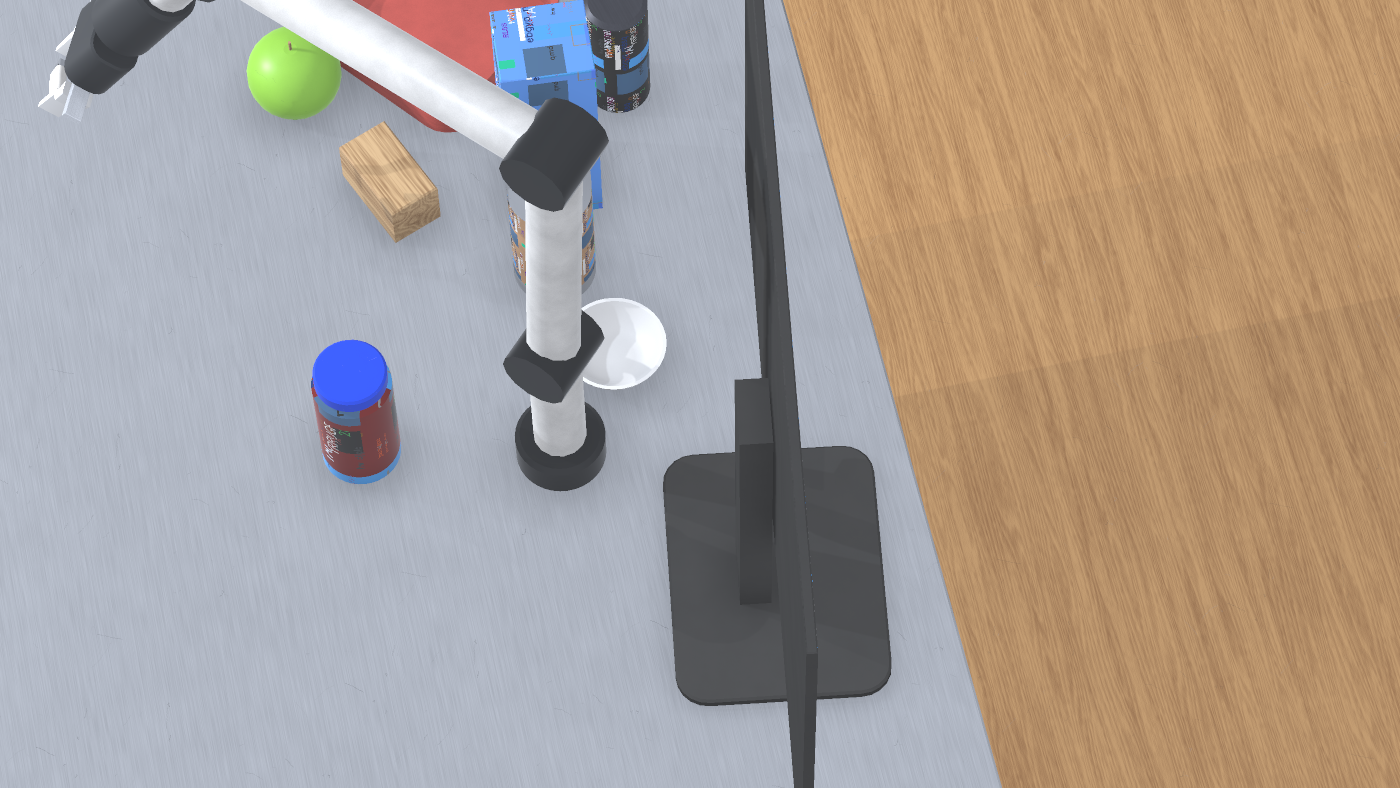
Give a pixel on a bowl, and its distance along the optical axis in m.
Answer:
(624, 344), 3.777 m

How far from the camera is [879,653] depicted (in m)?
3.635

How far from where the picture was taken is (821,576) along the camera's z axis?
12.034 ft

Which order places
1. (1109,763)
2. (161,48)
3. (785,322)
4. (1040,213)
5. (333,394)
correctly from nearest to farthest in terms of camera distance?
(785,322)
(333,394)
(161,48)
(1109,763)
(1040,213)

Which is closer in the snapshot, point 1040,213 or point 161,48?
point 161,48

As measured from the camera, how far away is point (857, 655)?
363.5 centimetres

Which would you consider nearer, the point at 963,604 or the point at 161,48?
the point at 161,48

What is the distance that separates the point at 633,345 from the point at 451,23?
35.1 centimetres

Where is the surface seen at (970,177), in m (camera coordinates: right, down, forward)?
(0.281, -0.225, 4.804)

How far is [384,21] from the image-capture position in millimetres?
3401

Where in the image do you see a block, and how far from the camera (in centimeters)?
(390, 181), 380.3 centimeters

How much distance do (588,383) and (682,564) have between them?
17.4 cm

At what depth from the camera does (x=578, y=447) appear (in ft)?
12.119

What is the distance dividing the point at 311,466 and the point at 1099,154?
4.408 ft

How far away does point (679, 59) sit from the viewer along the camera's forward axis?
3.913m

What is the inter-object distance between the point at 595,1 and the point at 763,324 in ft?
1.312

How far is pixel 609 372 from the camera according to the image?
3.765 m

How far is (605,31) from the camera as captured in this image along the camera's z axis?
377.5 centimetres

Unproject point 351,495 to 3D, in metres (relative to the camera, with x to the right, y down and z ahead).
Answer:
(-0.280, 0.082, 3.717)
